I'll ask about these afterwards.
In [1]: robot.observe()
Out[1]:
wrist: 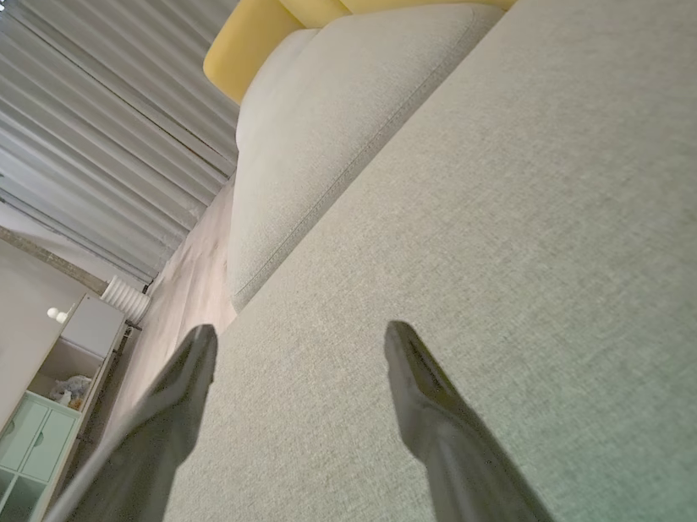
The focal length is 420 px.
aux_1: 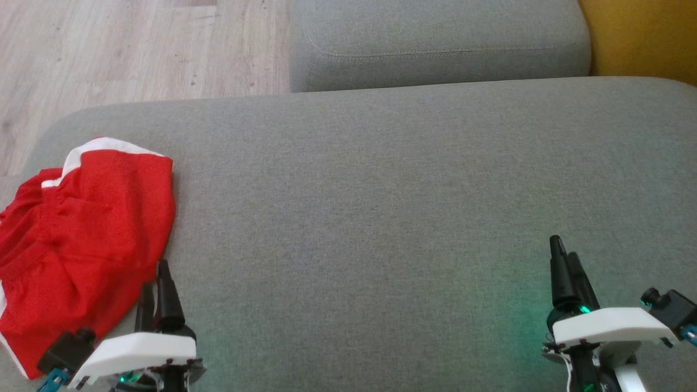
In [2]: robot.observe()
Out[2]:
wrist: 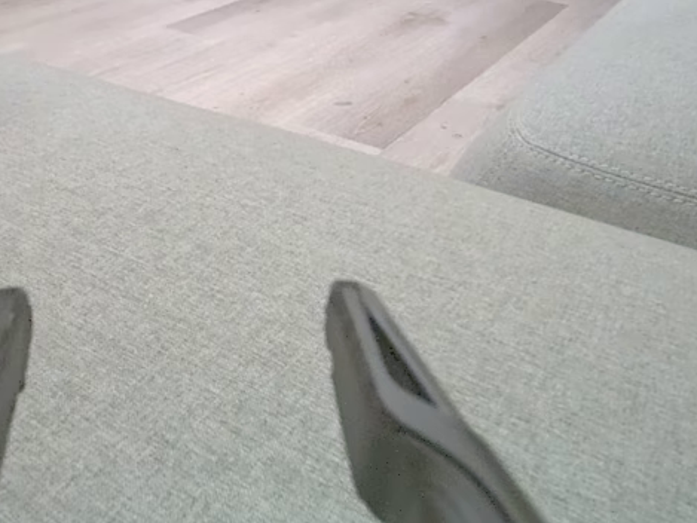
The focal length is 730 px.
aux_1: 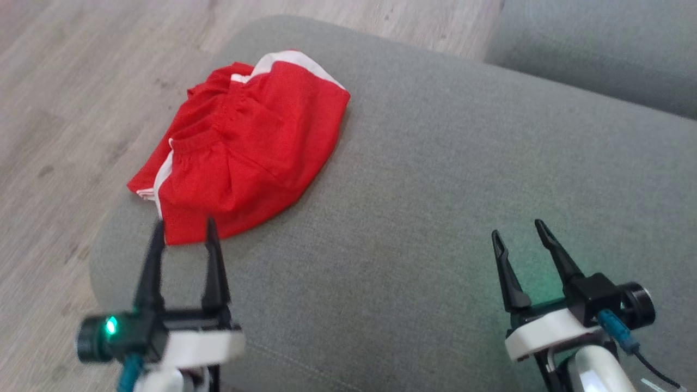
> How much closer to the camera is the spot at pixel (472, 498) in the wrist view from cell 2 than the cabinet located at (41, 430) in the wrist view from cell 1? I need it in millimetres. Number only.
1792
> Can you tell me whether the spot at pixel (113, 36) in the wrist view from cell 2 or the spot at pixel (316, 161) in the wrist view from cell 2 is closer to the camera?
spot at pixel (316, 161) in the wrist view from cell 2
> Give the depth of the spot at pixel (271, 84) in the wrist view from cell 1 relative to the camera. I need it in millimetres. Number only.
1693
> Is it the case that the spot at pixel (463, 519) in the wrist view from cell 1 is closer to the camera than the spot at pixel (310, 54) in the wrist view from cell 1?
Yes
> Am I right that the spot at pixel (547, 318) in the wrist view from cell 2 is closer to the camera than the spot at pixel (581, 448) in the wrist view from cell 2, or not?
No
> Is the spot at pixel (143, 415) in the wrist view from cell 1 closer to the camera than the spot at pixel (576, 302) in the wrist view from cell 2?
Yes
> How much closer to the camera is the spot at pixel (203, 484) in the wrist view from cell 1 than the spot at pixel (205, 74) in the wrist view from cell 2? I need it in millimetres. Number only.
1226
